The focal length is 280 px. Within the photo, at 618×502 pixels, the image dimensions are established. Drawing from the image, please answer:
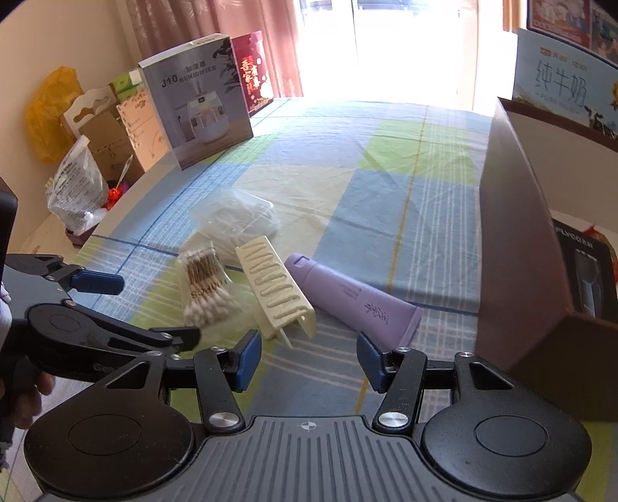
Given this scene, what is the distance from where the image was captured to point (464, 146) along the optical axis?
35.6 centimetres

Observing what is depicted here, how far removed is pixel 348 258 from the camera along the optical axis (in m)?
0.251

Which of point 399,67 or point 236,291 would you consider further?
point 399,67

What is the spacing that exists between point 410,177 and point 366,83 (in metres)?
1.392

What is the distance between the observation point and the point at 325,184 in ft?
1.077

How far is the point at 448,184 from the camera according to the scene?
0.302 m

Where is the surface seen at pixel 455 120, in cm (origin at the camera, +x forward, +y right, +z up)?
(42.0, 26.4, 26.3)

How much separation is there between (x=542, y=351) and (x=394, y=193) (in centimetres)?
24.6

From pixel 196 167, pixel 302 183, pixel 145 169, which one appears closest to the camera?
pixel 302 183

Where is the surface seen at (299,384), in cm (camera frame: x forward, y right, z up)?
(18.8, -0.6, -8.0)

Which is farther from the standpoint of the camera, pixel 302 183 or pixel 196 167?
pixel 196 167

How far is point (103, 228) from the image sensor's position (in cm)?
35.1

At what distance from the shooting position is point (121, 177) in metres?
0.899

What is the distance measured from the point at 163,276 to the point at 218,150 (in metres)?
0.251

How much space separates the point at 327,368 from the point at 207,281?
0.120 metres

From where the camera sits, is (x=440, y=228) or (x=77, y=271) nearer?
(x=77, y=271)

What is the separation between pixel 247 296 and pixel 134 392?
18.3cm

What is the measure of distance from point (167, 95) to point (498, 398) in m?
0.453

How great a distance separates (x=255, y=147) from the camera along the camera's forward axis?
0.418 metres

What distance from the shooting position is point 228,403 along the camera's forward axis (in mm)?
64

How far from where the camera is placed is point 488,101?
1140mm

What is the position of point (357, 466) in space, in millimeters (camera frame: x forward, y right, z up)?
(44, 9, -37)

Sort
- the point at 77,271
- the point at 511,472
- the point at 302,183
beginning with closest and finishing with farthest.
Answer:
1. the point at 511,472
2. the point at 77,271
3. the point at 302,183
